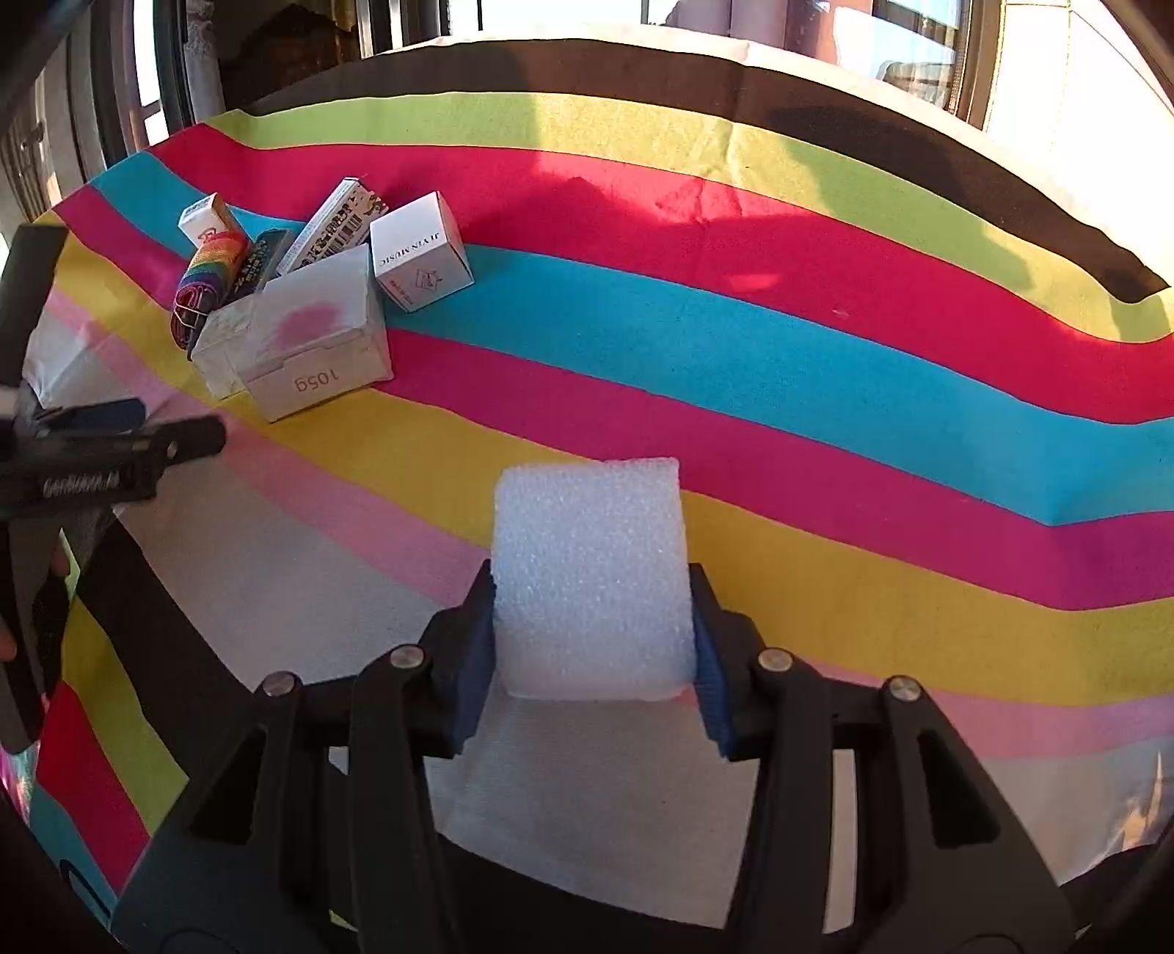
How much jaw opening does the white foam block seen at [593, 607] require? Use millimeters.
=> About 45mm
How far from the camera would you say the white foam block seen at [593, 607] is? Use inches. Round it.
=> About 4in
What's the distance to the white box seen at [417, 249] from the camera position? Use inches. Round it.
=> About 7in
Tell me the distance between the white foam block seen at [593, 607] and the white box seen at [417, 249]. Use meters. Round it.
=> About 0.18m
